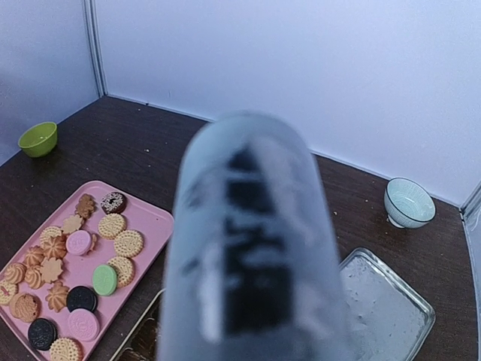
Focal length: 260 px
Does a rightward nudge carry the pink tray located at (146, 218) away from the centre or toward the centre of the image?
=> Toward the centre
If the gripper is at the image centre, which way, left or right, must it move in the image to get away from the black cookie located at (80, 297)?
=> Right
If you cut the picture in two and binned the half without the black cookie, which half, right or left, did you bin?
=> Right
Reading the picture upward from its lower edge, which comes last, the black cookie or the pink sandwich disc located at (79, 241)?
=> The pink sandwich disc
